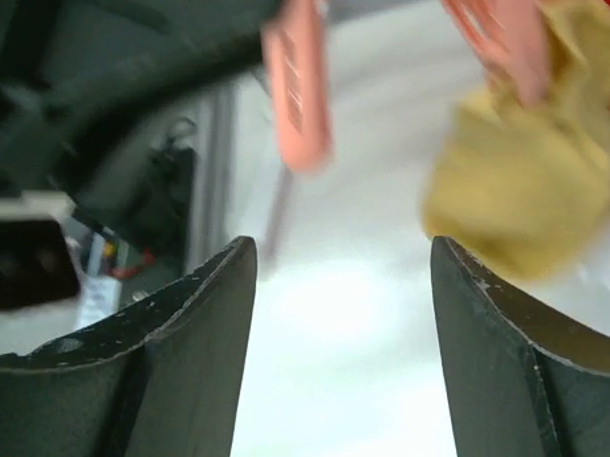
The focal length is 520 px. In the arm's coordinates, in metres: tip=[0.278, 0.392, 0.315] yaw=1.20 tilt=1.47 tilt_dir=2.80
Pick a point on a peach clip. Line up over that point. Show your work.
Peach clip: at (508, 44)
Going straight down, the gripper lands at: (445, 418)
Offset right in the image ~ 0.059 m
Offset up in the image ~ 0.079 m
Image right, in the arm's axes = (cos(yaw), sin(yaw)) = (cos(1.20), sin(1.20)) = (0.362, 0.932)
Image up, in the arm's axes = (-sin(yaw), cos(yaw)) = (-0.932, 0.362)
Move = offset right * image right + offset up * image up = 0.059 * (0.362, 0.932) + 0.079 * (-0.932, 0.362) = (-0.052, 0.084) m
New position = tip + move = (0.278, 0.392) + (-0.052, 0.084) = (0.226, 0.476) m
Length of the move = sqrt((-0.052)**2 + 0.084**2) = 0.099 m
Lined up already (within 0.02 m)? 0.099 >= 0.02, so no
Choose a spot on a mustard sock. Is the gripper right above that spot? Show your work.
Mustard sock: at (523, 180)
Going straight down, the gripper lands at: (445, 418)
Offset right in the image ~ 0.060 m
Offset up in the image ~ 0.056 m
Image right, in the arm's axes = (cos(yaw), sin(yaw)) = (cos(1.20), sin(1.20)) = (0.362, 0.932)
Image up, in the arm's axes = (-sin(yaw), cos(yaw)) = (-0.932, 0.362)
Move = offset right * image right + offset up * image up = 0.060 * (0.362, 0.932) + 0.056 * (-0.932, 0.362) = (-0.030, 0.076) m
New position = tip + move = (0.278, 0.392) + (-0.030, 0.076) = (0.248, 0.468) m
Length of the move = sqrt((-0.030)**2 + 0.076**2) = 0.082 m
Lined up (within 0.02 m)? 0.082 >= 0.02, so no
